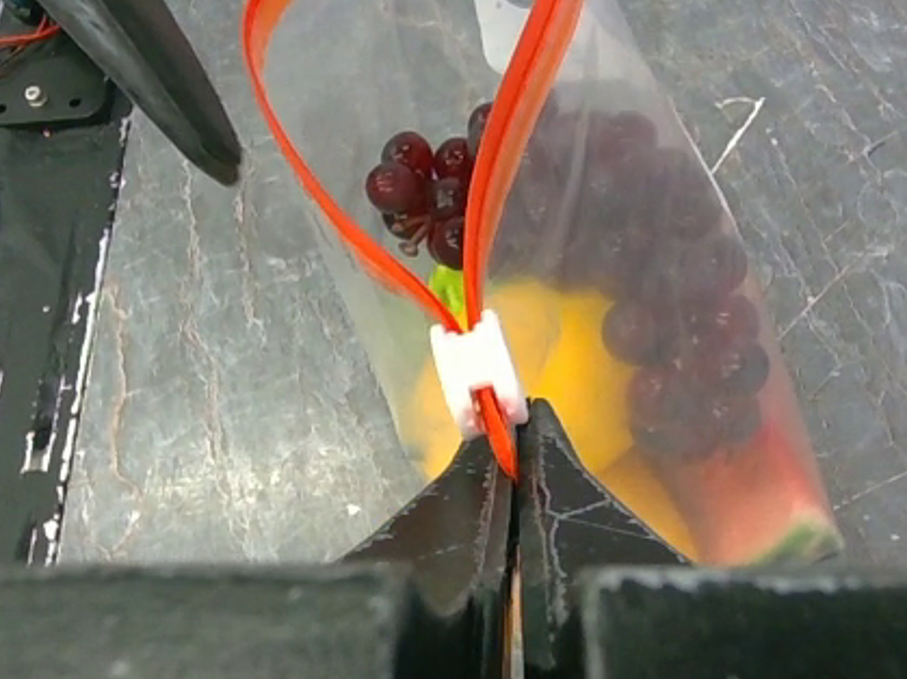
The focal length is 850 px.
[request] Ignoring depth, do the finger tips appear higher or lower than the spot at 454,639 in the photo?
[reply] Higher.
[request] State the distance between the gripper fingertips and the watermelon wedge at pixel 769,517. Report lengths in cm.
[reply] 21.9 centimetres.
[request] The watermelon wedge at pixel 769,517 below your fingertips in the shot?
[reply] Yes.
